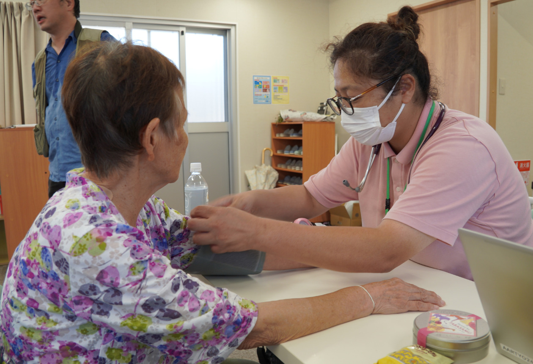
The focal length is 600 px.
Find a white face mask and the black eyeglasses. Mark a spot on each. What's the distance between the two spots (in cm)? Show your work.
White face mask: pixel (370, 123), depth ~ 119.2 cm
Black eyeglasses: pixel (348, 102), depth ~ 119.8 cm
Difference across the image ~ 6.1 cm
Depth difference = 119.8 - 119.2 = 0.6 cm
Distance = sqrt(difference across the image**2 + depth difference**2) = sqrt(6.1**2 + 0.6**2) = 6.1 cm
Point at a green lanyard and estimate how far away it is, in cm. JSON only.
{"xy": [412, 160], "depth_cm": 117.3}
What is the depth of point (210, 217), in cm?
102.2
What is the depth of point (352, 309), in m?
0.924
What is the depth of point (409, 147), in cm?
117.3
